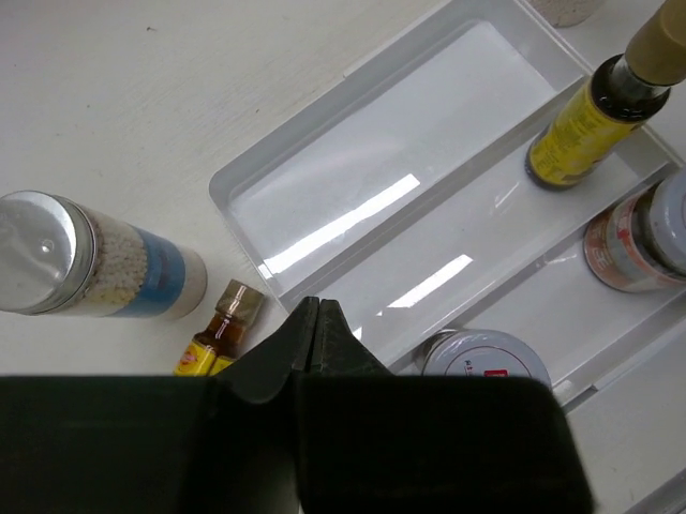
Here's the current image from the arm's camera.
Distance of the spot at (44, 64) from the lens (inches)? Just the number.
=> 15.1
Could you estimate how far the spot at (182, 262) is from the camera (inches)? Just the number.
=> 11.3
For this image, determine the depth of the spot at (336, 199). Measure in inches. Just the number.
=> 13.0
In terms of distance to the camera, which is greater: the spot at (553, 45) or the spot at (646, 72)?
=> spot at (553, 45)
